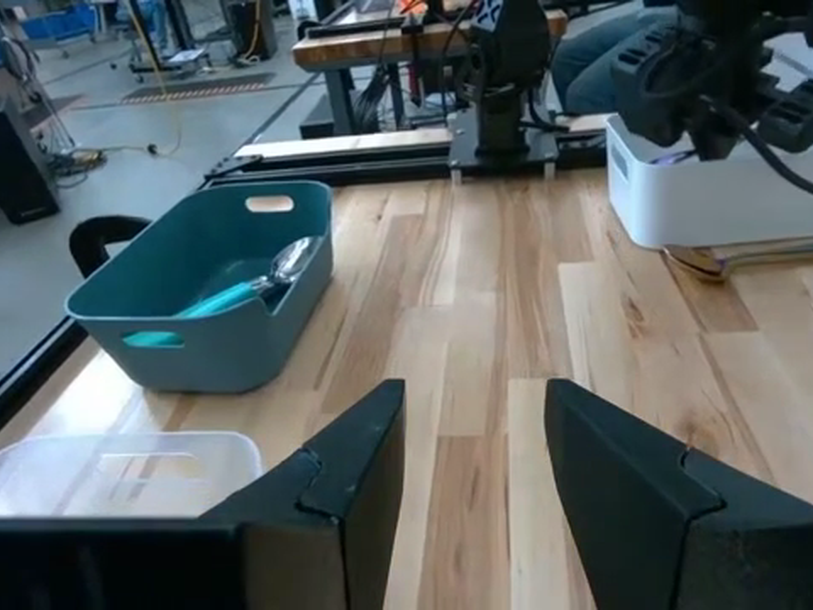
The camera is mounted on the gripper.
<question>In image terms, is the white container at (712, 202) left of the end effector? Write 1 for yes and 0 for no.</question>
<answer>0</answer>
